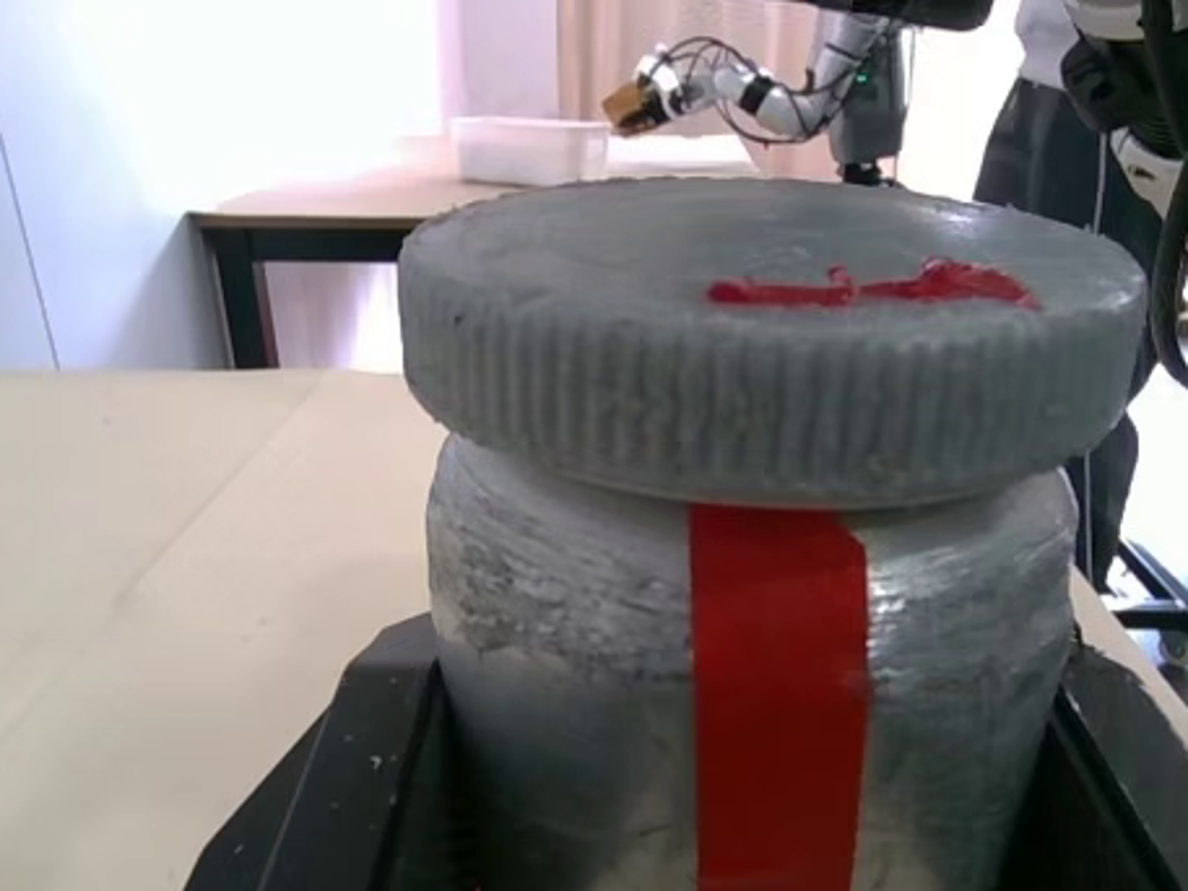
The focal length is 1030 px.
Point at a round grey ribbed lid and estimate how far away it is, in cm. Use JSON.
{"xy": [568, 344], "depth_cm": 5.7}
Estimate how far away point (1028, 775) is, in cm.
7.1
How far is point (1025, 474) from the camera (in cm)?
6.0
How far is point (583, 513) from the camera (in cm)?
6.2
